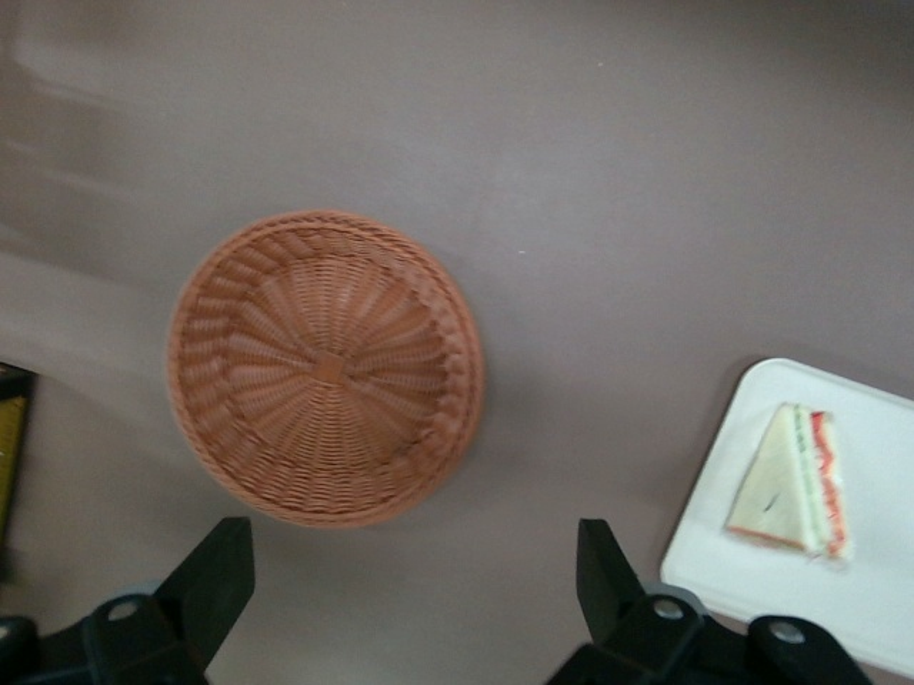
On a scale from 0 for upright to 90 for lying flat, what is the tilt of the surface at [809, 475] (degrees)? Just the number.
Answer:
45
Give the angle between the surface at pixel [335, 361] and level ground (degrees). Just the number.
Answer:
3
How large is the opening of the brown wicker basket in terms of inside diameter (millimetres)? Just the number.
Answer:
274
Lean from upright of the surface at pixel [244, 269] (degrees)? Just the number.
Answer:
35
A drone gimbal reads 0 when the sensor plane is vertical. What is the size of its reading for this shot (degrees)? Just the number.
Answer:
82
